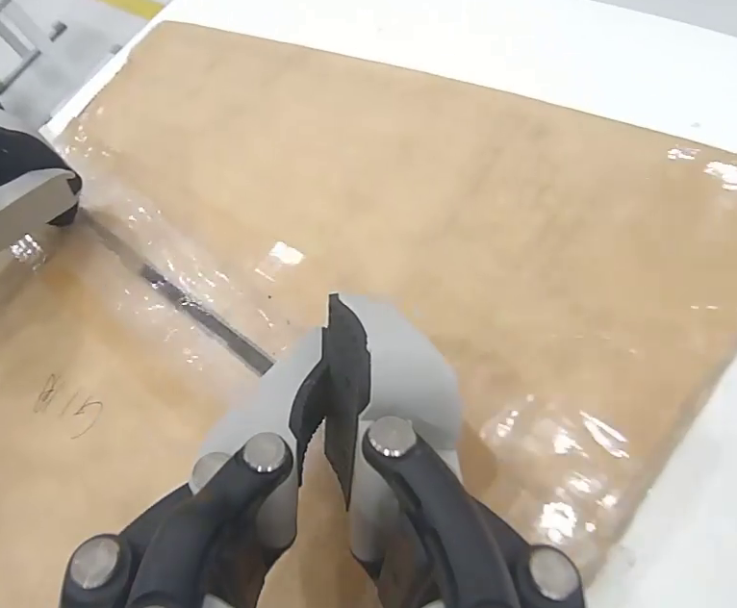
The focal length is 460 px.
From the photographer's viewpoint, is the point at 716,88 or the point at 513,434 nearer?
the point at 513,434

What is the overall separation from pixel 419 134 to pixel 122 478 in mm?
148

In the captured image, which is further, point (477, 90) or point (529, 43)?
point (529, 43)

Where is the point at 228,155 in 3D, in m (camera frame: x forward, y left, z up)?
(0.187, 0.058, 0.060)

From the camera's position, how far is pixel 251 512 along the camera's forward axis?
7.5 cm

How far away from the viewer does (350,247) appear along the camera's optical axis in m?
0.15

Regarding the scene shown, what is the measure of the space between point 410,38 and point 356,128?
12.91 inches

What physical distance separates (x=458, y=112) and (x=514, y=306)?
0.07 metres

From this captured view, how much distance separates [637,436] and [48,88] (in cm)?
258.1

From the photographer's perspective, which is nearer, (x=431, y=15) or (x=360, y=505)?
(x=360, y=505)

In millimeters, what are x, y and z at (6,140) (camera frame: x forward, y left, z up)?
(176, 147, 66)

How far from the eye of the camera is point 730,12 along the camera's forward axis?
1127mm

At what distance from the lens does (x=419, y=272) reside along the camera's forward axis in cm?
13.5

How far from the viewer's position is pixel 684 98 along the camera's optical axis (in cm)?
32.4

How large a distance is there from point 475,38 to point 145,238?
358 millimetres

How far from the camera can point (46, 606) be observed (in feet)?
0.41

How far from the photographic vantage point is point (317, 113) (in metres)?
0.18

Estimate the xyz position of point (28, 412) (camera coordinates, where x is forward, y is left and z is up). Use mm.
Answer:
(159, 128, -41)

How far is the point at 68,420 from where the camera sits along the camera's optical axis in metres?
0.15

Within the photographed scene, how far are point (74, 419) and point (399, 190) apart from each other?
0.445 feet

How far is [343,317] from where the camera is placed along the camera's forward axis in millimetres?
112

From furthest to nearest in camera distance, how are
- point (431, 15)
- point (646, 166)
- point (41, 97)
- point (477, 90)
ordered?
point (41, 97) > point (431, 15) > point (477, 90) > point (646, 166)

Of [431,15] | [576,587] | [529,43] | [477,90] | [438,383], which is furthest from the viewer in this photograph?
[431,15]
